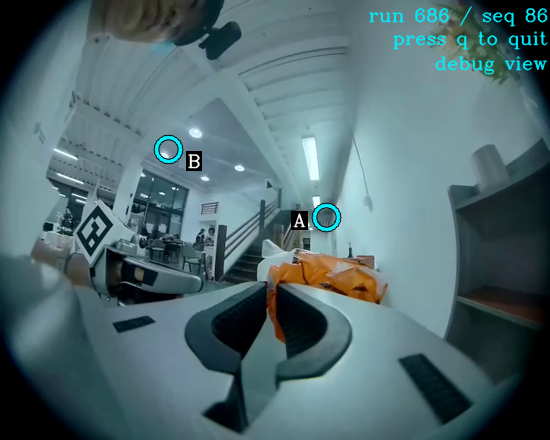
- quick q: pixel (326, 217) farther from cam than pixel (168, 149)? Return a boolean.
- true
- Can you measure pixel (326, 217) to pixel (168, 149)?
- 4.81 metres
